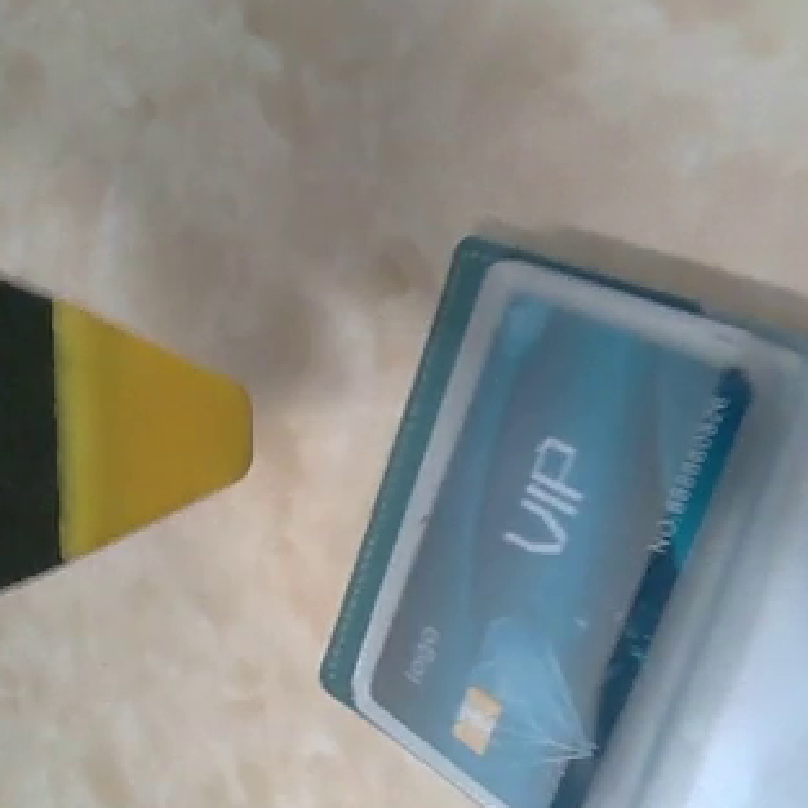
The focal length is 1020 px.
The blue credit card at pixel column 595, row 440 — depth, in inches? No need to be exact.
7 inches
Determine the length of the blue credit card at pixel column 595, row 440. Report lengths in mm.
85 millimetres
